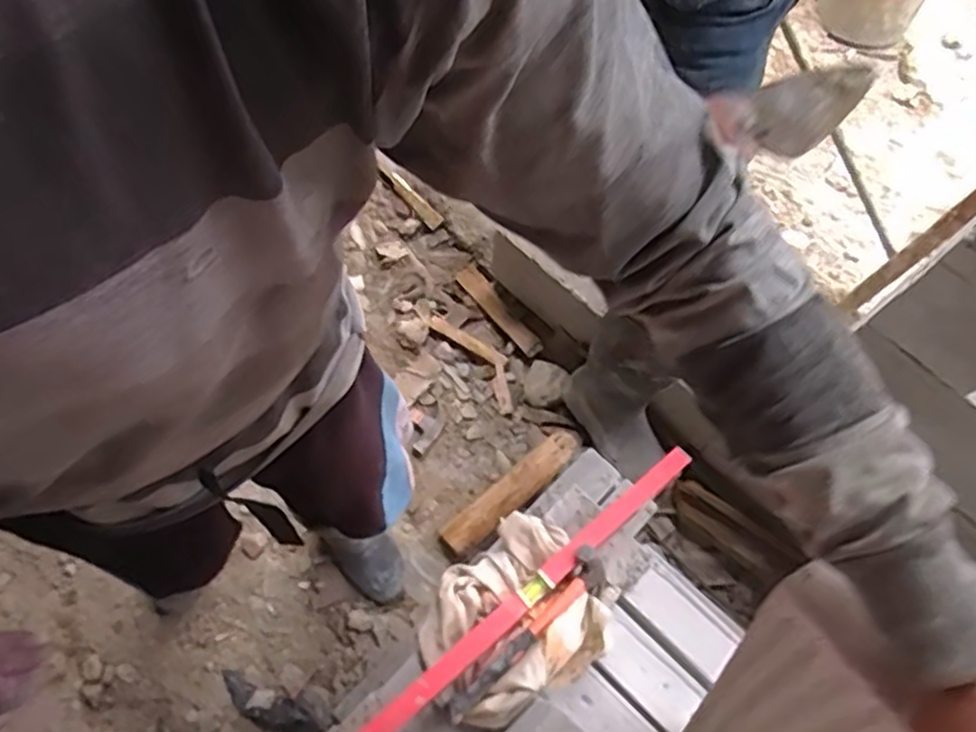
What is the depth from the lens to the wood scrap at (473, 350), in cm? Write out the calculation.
Edges: (432, 315), (512, 413)
Physical size across the view ≈ 27.8 cm
Size in pixels = √((512 - 432)² + (413 - 315)²) = 127 px
Focal length ≈ 700 px
Distance = focal length · physical size / size in pixels = 700 · 27.8 / 127 = 153.2 cm
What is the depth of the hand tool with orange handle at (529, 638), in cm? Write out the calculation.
Edges: (599, 558), (455, 721)
Physical size across the view ≈ 27.5 cm
Size in pixels = √((599 - 455)² + (721 - 558)²) = 217 px
Distance = focal length · physical size / size in pixels = 700 · 27.5 / 217 = 88.7 cm
